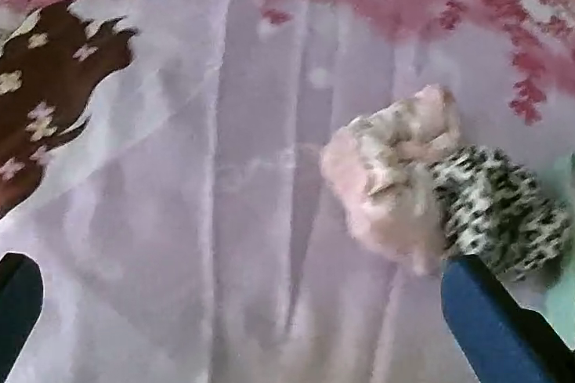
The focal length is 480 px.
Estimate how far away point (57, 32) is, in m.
0.244
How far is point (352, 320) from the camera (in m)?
0.183
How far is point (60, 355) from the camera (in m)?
0.160
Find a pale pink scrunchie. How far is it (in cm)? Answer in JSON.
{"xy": [377, 164], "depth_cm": 18.9}
